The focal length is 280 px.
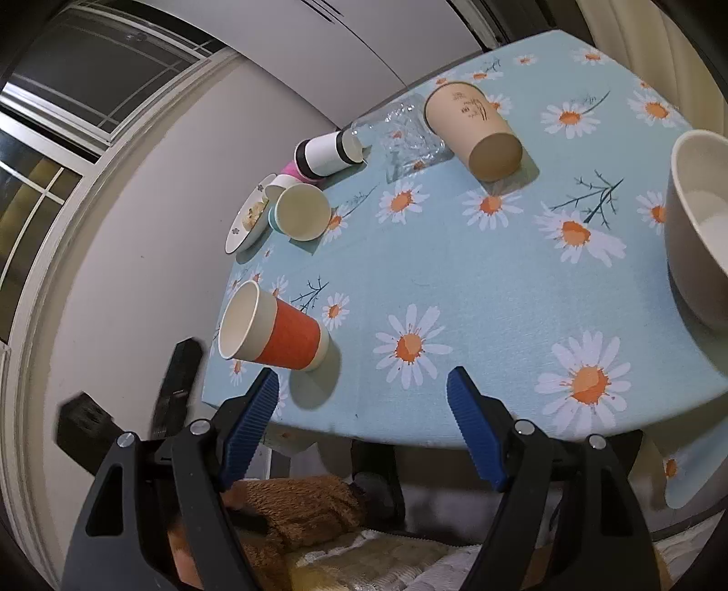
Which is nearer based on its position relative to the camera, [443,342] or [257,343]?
[443,342]

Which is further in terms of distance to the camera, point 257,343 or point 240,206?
point 240,206

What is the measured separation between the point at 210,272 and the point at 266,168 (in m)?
0.546

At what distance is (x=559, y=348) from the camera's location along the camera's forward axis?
0.132m

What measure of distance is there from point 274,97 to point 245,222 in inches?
45.02

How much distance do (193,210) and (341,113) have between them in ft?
3.641

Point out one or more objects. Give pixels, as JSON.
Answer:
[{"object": "clear plastic cup", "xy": [410, 137]}, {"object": "grey bowl", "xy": [701, 227]}]

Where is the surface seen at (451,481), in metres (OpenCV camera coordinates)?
(0.196, 0.384, 0.489)

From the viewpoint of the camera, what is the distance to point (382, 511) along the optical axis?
0.492 meters

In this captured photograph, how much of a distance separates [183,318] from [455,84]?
2.774 feet

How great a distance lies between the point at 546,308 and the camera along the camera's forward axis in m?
0.146

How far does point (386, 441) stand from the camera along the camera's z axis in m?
0.192

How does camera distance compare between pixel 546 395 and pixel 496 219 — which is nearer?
pixel 546 395

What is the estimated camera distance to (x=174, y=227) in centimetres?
72.5

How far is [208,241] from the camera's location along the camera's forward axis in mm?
818

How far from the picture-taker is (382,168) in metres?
0.326

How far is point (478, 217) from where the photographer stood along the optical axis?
0.206m

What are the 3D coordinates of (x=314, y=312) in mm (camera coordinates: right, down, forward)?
(-52, 11, 310)
